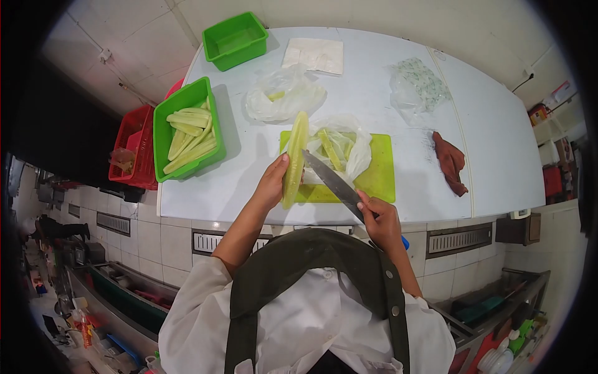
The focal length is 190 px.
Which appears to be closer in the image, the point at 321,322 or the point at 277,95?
the point at 321,322

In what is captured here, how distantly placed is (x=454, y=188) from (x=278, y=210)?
569mm

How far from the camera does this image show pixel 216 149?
444 mm

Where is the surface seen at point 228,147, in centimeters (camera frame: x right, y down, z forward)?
(-21.8, -12.4, 54.1)

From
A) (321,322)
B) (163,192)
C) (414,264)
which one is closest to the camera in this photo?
(321,322)

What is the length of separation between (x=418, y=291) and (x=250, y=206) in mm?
411

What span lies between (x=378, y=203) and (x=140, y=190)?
2.137m

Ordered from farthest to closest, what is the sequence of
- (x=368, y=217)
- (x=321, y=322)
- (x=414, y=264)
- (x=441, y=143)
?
(x=414, y=264)
(x=441, y=143)
(x=368, y=217)
(x=321, y=322)

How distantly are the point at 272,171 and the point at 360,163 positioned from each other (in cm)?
24.0

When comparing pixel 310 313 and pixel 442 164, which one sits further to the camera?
pixel 442 164

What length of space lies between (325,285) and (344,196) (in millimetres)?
193

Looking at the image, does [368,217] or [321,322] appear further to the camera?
[368,217]

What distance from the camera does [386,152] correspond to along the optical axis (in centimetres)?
51.5

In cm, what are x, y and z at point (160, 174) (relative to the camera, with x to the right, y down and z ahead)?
(-41.2, -4.3, 45.0)

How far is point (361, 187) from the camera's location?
50.6 cm

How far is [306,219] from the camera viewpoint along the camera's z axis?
0.511 meters

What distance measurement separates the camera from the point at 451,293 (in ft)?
4.201

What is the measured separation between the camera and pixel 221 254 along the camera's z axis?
13.74 inches

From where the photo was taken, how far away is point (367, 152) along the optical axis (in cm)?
47.6

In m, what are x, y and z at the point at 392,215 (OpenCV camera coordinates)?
(0.163, 0.047, 0.312)

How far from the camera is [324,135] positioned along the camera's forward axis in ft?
1.696

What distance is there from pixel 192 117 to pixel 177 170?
0.200 meters

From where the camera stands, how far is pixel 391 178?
1.660 ft
